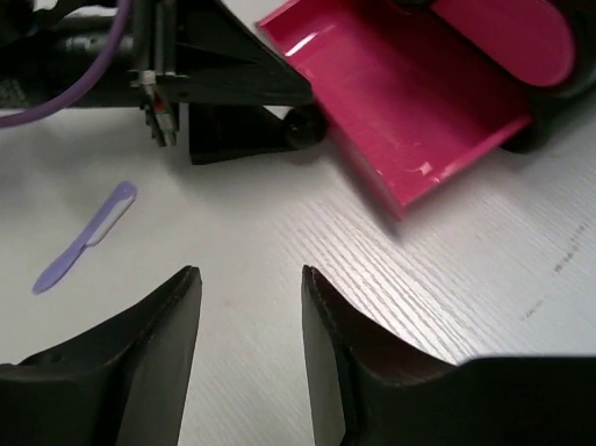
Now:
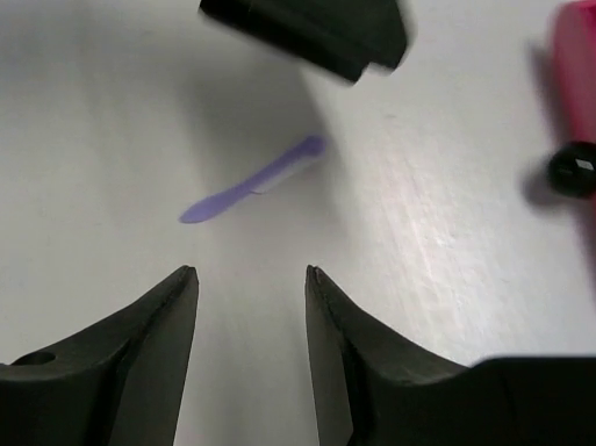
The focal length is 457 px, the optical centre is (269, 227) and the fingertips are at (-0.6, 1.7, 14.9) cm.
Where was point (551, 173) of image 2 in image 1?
[289, 134]
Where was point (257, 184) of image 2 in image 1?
[89, 237]
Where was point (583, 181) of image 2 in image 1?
[309, 130]
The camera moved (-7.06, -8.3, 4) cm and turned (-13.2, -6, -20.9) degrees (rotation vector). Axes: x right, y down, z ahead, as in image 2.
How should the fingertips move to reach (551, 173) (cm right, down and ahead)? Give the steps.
Same point in image 1: (289, 134)
Lens distortion: small
Corrected for the turn = (289, 134) rotated by (13.2, 6, 20.9) degrees = (395, 41)
Disparity in x = 395 - 551 = -156 px
Pixels from centre = 395 - 269 = 126 px
Depth = (focal length * move right - pixels from centre * move ahead) / disparity = (457 * (-7.06) - 126 * 4) / (-156) = (-3226.42 - 504) / (-156) = -3730.42 / (-156) = 23.9 cm
Right of the camera ~ 14.9 cm
Down from the camera ~ -2.9 cm
Offset = (right, down, depth) - fingertips = (14.9, -2.9, 23.9) - (-0.6, 1.7, 14.9) = (15.5, -4.6, 9.0) cm
Would closing now pinch that exact spot? no
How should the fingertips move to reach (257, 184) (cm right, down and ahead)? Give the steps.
Same point in image 1: (89, 237)
Lens distortion: small
Corrected for the turn = (89, 237) rotated by (13.2, 6, 20.9) degrees = (163, 77)
Disparity in y = 77 - 184 = -107 px
Pixels from centre = 77 - 227 = -150 px
Depth = (focal length * move down - pixels from centre * move ahead) / disparity = (457 * (-8.3) - (-150) * 4) / (-107) = (-3793.1 - (-600)) / (-107) = -3193.1 / (-107) = 29.8 cm
Right of the camera = (x - centre x) * depth / focal length = (257 - 269) * 29.8 / 457 = -0.8 cm
Down from the camera = (y - centre y) * depth / focal length = (184 - 227) * 29.8 / 457 = -2.8 cm
Offset = (right, down, depth) - fingertips = (-0.8, -2.8, 29.8) - (-0.6, 1.7, 14.9) = (-0.2, -4.5, 14.9) cm
Would closing now pinch that exact spot? no
